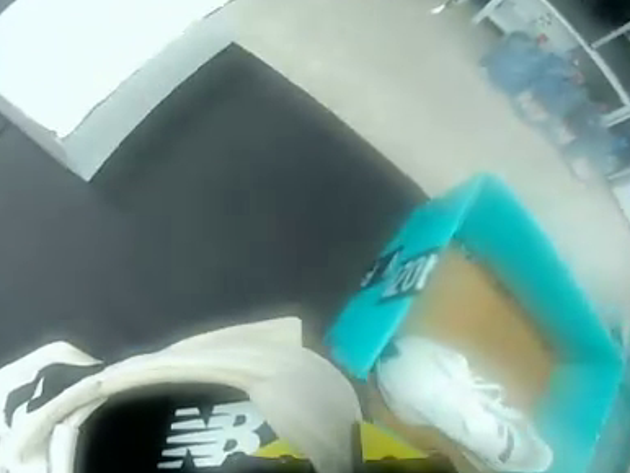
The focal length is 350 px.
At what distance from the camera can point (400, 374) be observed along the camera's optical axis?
13.94 inches

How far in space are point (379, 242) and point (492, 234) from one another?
5.88 inches

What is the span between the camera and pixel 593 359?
403 mm

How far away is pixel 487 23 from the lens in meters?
2.036

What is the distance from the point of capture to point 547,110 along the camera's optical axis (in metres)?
1.682

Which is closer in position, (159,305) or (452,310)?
(159,305)

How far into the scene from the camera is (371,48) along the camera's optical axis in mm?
1609

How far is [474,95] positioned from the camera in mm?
1734

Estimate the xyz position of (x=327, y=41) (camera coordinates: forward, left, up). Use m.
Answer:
(1.541, -0.039, 0.991)

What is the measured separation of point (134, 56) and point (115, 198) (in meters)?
0.173

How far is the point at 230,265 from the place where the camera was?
39.2cm

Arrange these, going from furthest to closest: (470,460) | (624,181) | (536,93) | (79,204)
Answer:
(624,181) → (536,93) → (470,460) → (79,204)

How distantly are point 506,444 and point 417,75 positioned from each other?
1.754m

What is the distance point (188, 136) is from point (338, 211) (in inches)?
8.69

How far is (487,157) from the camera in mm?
1632

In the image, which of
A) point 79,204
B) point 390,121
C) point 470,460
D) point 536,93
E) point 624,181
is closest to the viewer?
point 79,204

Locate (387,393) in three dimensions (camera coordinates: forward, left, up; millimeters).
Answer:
(357, -82, -178)

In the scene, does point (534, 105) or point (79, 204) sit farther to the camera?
point (534, 105)

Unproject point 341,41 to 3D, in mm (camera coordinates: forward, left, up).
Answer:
(1568, -113, 1011)

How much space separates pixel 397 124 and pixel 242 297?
135.3 centimetres

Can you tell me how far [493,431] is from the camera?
0.321 m

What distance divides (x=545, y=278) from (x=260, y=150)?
407 mm
